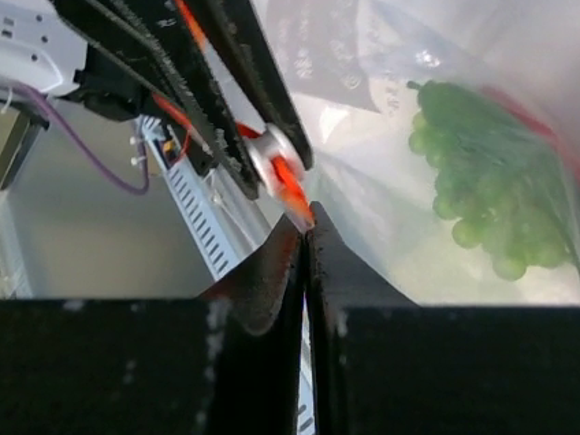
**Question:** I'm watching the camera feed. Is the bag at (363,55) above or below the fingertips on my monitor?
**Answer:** In the frame, the bag at (363,55) is above the fingertips.

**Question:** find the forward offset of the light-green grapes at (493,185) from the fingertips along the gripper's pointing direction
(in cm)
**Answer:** The light-green grapes at (493,185): 13.3cm.

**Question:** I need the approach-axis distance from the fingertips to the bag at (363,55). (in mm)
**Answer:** Close to 281mm.

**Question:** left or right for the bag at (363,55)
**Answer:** I'd say right.

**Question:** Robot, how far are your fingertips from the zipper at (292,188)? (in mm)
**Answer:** About 17mm.

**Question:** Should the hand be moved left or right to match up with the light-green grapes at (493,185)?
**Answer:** Right!

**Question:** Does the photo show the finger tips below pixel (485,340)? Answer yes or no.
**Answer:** No.

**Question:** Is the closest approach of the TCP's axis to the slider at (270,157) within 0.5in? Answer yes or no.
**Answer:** No.

